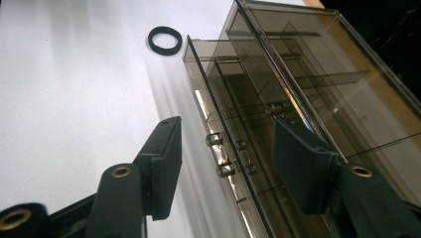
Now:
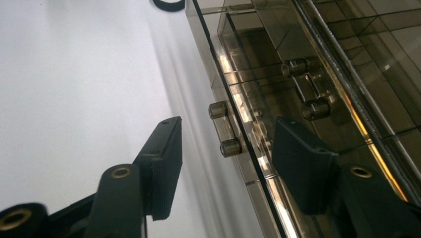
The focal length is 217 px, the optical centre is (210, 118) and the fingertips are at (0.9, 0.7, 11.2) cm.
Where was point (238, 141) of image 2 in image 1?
[231, 164]
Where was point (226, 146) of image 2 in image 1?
[223, 168]
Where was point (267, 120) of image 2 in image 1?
[249, 150]
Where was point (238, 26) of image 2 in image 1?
[223, 72]
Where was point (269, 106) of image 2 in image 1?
[251, 137]
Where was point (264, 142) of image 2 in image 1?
[250, 167]
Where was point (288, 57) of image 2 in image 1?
[268, 100]
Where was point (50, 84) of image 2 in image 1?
[51, 112]
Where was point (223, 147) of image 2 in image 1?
[220, 169]
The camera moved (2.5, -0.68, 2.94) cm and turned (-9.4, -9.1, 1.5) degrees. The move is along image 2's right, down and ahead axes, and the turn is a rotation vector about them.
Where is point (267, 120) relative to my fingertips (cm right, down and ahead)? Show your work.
In image 1: (249, 150)
Lens distortion: small
Without the rotation = (249, 150) rotated by (9.4, 9.1, -1.5) degrees = (286, 113)
Disparity in x = 286 - 267 = 19 px
Pixels from centre = 286 - 210 = 76 px
Depth = (focal length * move right - pixels from centre * move ahead) / disparity = (217 * 2.5 - 76 * 2.94) / 19 = (542.5 - 223.44) / 19 = 319.06 / 19 = 16.8 cm
Right of the camera = (x - centre x) * depth / focal length = (267 - 210) * 16.8 / 217 = 4.4 cm
Down from the camera = (y - centre y) * depth / focal length = (120 - 118) * 16.8 / 217 = 0.2 cm
From the fingertips = (right, down, depth) - fingertips = (4.4, 0.2, 16.8) - (0.9, 0.7, 11.2) = (3.5, -0.5, 5.6) cm
Between the fingers? no
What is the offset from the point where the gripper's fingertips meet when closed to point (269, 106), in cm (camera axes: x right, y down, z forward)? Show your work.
In image 1: (251, 137)
Lens distortion: small
Without the rotation = (251, 137) rotated by (9.4, 9.1, -1.5) degrees = (288, 100)
Disparity in x = 288 - 269 = 19 px
Pixels from centre = 288 - 210 = 78 px
Depth = (focal length * move right - pixels from centre * move ahead) / disparity = (217 * 2.5 - 78 * 2.94) / 19 = (542.5 - 229.32) / 19 = 313.18 / 19 = 16.5 cm
Right of the camera = (x - centre x) * depth / focal length = (269 - 210) * 16.5 / 217 = 4.5 cm
Down from the camera = (y - centre y) * depth / focal length = (106 - 118) * 16.5 / 217 = -0.9 cm
From the fingertips = (right, down, depth) - fingertips = (4.5, -0.9, 16.5) - (0.9, 0.7, 11.2) = (3.6, -1.6, 5.3) cm
Between the fingers? no
